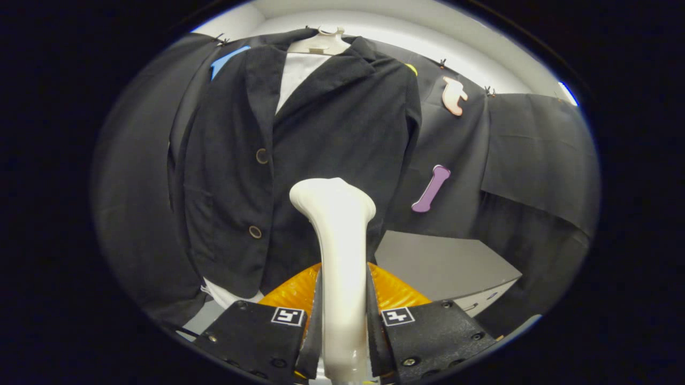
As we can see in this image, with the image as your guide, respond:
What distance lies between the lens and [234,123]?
0.198 metres

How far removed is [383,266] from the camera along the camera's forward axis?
0.334 meters

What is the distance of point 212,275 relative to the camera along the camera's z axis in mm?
256

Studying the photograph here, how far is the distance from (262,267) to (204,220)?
0.137 meters

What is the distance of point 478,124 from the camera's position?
0.709m

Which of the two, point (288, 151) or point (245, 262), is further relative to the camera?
point (245, 262)

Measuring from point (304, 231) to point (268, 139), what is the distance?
15.8 cm

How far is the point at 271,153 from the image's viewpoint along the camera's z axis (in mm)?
211

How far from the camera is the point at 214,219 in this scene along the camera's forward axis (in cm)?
22.8

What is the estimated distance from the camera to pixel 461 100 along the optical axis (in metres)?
0.632

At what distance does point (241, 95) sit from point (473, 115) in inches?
42.64

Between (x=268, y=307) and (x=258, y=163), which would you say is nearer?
(x=268, y=307)

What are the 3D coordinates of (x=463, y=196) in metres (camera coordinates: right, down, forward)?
(0.659, -0.020, 0.833)

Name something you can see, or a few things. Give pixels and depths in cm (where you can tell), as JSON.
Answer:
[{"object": "dark suit jacket", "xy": [300, 155], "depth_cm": 22.7}, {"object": "garment steamer", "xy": [338, 251], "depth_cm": 12.6}, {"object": "white shirt", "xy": [297, 75], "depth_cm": 20.0}, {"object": "white hanger", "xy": [320, 43]}]

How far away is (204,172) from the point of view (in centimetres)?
20.8

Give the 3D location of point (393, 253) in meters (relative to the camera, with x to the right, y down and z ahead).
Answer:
(0.110, 0.148, 0.391)

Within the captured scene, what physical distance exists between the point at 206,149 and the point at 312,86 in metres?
0.197

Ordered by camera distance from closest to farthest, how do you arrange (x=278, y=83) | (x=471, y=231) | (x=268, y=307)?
(x=268, y=307) < (x=278, y=83) < (x=471, y=231)
